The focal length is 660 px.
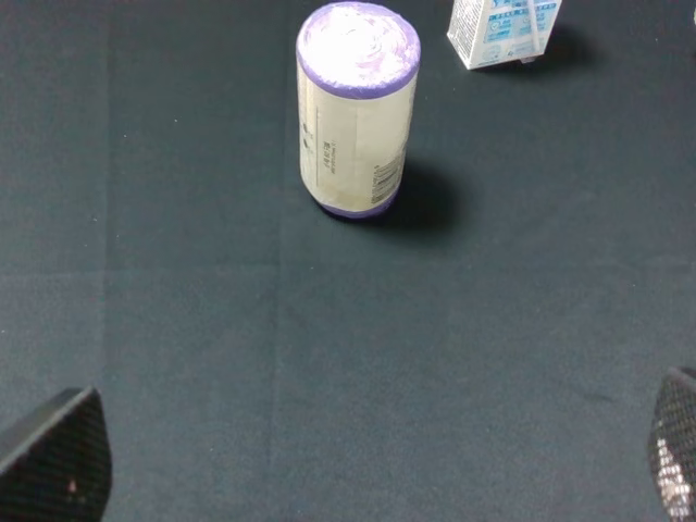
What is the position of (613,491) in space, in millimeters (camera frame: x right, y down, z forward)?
(138, 120, 346)

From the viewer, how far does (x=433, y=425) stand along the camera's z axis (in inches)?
14.18

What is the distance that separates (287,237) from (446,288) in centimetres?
10.5

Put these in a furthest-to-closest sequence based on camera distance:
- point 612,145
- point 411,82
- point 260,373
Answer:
point 612,145
point 260,373
point 411,82

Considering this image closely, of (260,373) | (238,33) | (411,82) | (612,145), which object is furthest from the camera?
(238,33)

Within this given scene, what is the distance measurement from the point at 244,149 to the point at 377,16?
15.2 cm

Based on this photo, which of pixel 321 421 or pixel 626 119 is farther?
pixel 626 119

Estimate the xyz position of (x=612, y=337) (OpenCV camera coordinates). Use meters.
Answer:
(0.155, 0.047, 0.391)

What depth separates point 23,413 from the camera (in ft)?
1.17

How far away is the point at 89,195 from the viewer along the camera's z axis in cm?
43.2

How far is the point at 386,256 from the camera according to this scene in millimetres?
415

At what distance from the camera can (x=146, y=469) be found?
0.34 m

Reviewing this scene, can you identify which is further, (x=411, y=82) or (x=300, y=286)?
(x=300, y=286)

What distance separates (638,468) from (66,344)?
320 millimetres

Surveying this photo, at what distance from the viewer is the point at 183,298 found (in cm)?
39.5

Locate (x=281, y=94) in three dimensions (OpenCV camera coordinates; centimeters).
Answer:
(-4.8, -11.9, 48.1)

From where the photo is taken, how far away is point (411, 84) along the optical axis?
340 millimetres

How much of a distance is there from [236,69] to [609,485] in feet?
1.21

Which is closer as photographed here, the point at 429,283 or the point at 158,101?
the point at 429,283

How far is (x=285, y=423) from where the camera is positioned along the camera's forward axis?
1.176ft

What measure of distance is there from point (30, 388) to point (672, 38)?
0.52 metres

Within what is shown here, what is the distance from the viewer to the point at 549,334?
391mm

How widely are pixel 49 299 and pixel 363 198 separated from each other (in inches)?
7.68
